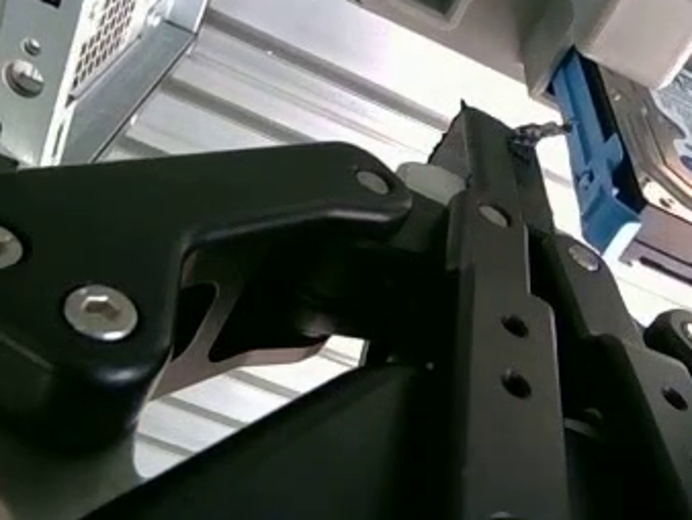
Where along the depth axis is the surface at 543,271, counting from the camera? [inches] About 4.7 in.
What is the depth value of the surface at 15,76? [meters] About 0.199 m.
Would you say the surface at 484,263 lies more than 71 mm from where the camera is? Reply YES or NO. YES.
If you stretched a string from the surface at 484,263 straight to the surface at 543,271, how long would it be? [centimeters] About 2.0 cm.
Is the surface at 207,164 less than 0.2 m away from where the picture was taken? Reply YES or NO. YES.
